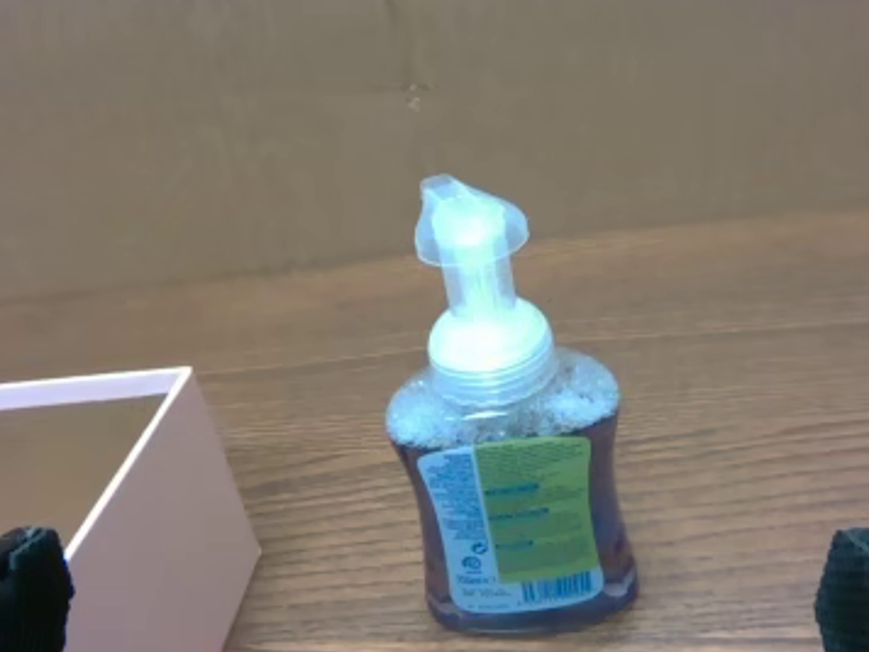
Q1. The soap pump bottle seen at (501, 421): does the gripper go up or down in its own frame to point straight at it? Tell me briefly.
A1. Move the gripper down.

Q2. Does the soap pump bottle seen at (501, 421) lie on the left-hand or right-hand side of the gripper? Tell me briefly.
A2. Right, that's it.

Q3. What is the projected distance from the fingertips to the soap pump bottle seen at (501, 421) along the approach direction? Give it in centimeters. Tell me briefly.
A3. Something like 14.7 cm.

